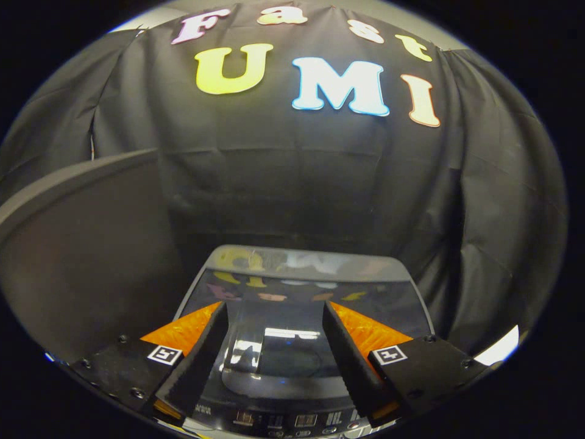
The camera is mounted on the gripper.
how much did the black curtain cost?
Can't tell from a photo.

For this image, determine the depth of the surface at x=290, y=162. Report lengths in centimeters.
67.5 cm.

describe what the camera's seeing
A two-fingered gripper with orange parts and square markers is over a dark, glossy surface, with colorful letters spelling "Fast UMI" on a black cloth backdrop behind it.

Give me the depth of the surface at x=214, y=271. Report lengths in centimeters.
30.7 cm.

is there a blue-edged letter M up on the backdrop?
Yes, there is.

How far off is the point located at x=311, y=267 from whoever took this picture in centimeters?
32.7 cm.

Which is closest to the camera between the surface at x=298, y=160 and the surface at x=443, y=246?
The surface at x=298, y=160.

